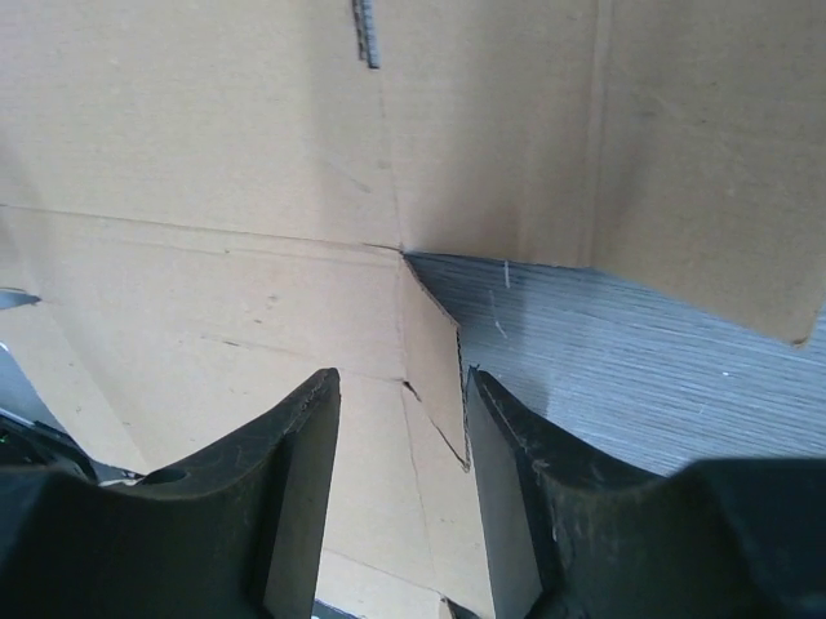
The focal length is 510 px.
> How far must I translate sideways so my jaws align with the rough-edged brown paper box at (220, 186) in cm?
7.3 cm left
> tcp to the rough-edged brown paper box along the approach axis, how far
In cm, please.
8.7 cm
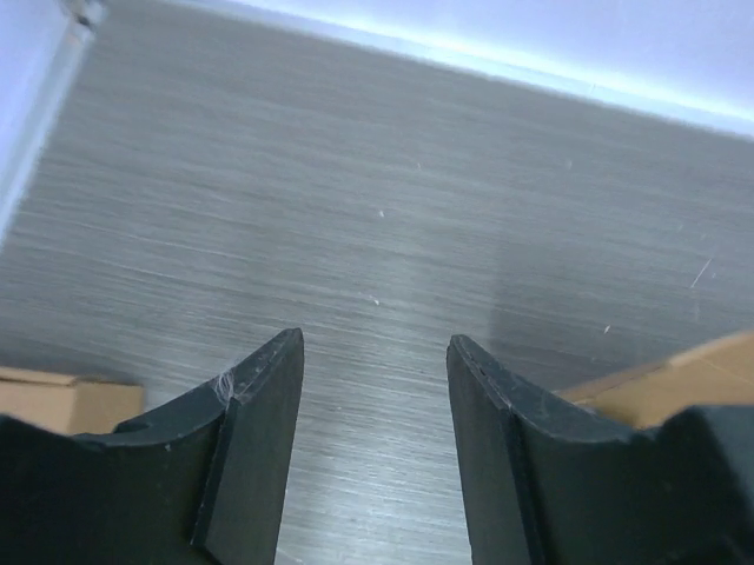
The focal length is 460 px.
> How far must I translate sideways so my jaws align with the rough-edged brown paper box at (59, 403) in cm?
17.3 cm left
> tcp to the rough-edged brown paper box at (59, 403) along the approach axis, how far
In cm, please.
2.7 cm
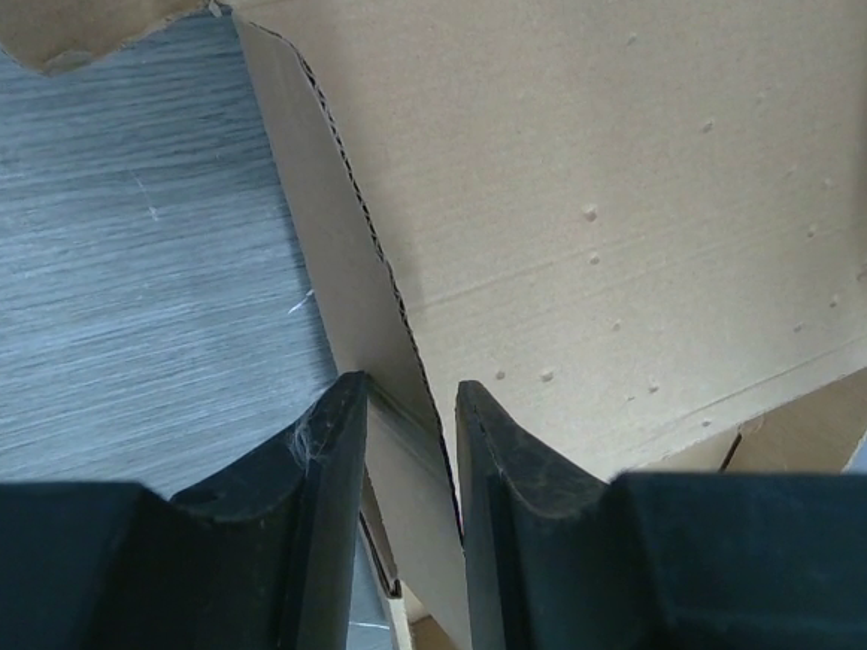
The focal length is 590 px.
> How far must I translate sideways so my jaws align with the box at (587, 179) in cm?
5.5 cm right
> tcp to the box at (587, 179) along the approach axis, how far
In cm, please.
6.4 cm
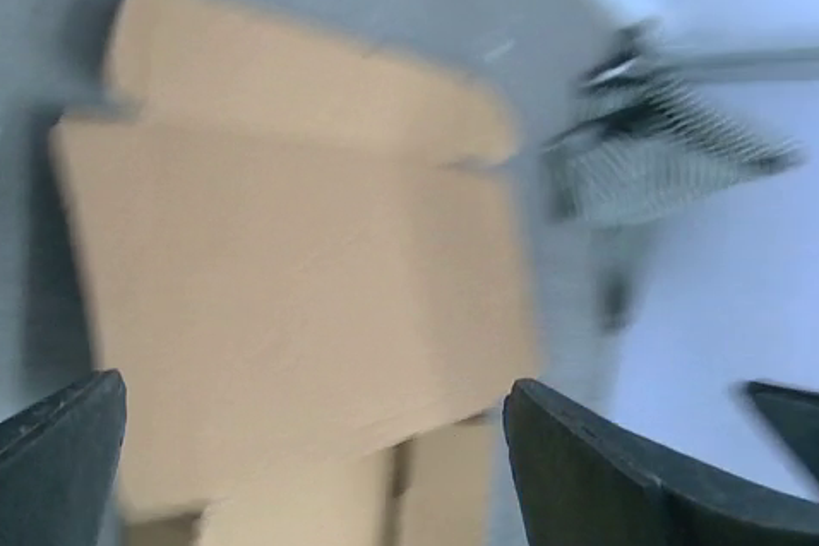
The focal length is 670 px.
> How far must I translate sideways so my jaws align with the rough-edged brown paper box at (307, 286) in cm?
0.4 cm left
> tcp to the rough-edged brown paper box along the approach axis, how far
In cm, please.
14.9 cm
